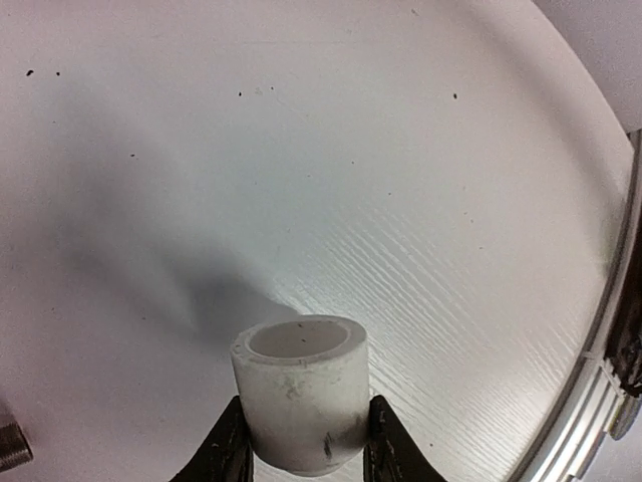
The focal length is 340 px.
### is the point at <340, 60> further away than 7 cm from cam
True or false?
true

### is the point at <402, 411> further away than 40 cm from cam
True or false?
false

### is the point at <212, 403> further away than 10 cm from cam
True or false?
true

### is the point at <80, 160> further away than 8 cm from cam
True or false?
true

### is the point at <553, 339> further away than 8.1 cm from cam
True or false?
true

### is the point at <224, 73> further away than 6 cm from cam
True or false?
true

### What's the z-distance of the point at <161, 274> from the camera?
13.6 cm

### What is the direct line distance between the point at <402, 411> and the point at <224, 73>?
19.3 cm

